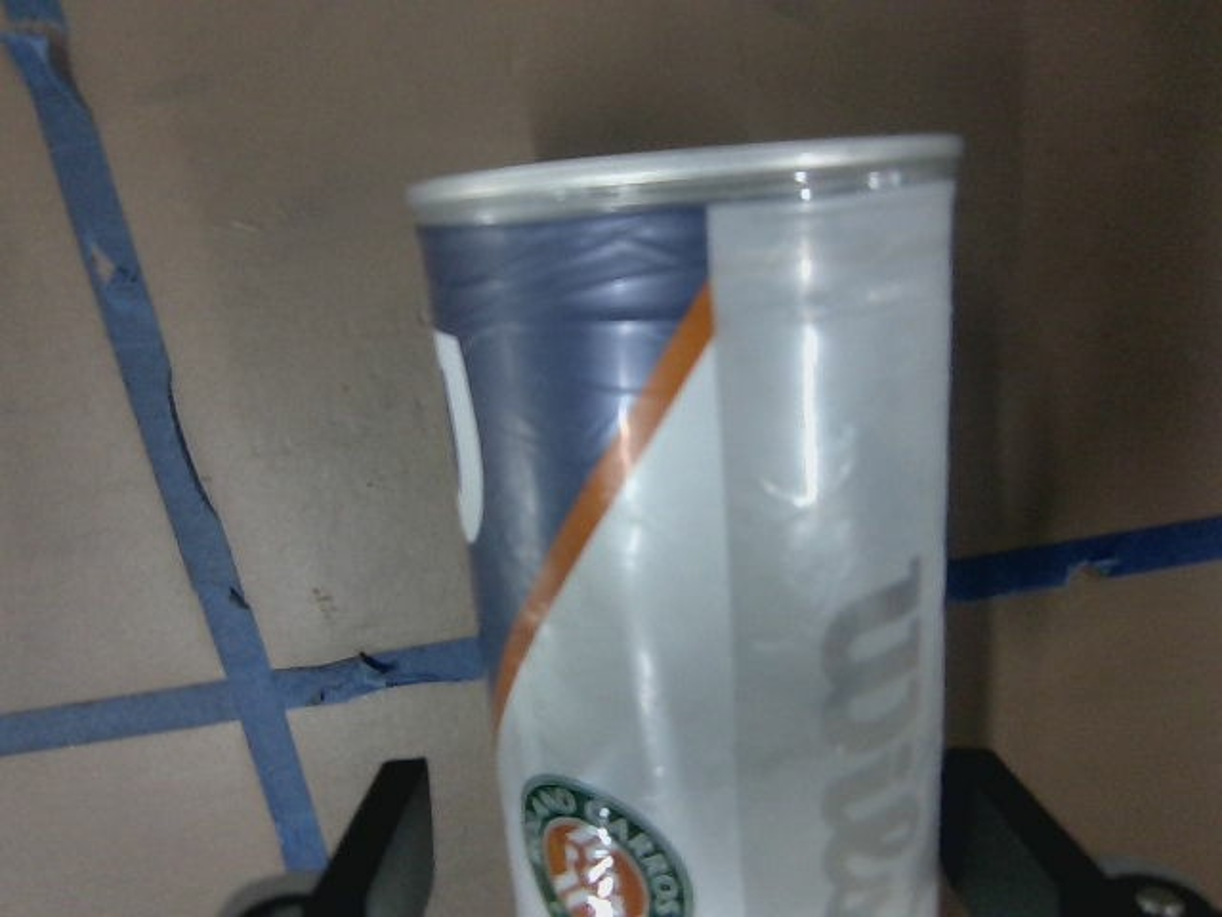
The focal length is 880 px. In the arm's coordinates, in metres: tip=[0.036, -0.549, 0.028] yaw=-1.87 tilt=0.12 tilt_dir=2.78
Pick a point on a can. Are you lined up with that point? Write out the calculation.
Can: at (694, 342)
Going straight down, the gripper lands at: (672, 696)
Gap right in the picture ≈ -0.001 m
Gap up in the picture ≈ 0.082 m
Picture right, in the arm's axes = (cos(yaw), sin(yaw)) = (cos(-1.87), sin(-1.87)) = (-0.295, -0.956)
Picture up, in the arm's axes = (-sin(yaw), cos(yaw)) = (0.956, -0.295)
Move = gap right × picture right + gap up × picture up = -0.001 × (-0.295, -0.956) + 0.082 × (0.956, -0.295) = (0.079, -0.023) m
New position = tip + move = (0.036, -0.549) + (0.079, -0.023) = (0.115, -0.572) m
Length of the move = √(0.079² + (-0.023)²) = 0.082 m
Lined up (within 0.02 m)? 0.082 ≥ 0.02, so no
